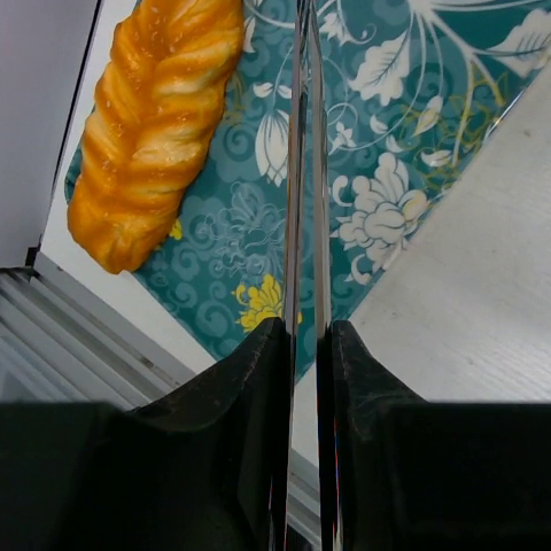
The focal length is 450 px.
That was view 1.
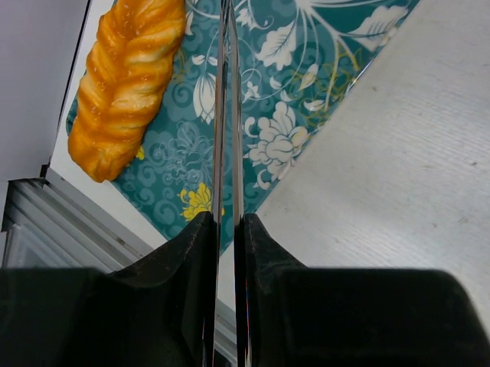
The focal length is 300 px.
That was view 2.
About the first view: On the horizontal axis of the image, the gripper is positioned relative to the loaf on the right.
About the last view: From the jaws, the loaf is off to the left as seen in the photo.
